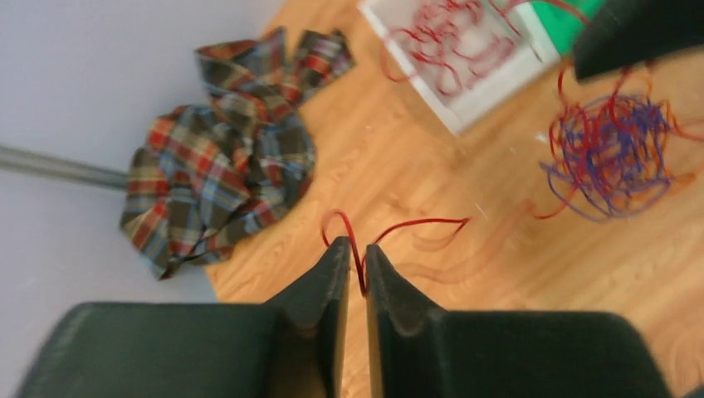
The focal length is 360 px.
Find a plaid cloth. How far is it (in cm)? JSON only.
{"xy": [221, 169], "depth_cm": 53.0}
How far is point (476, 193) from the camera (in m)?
0.383
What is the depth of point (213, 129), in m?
0.571
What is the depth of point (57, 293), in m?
0.450
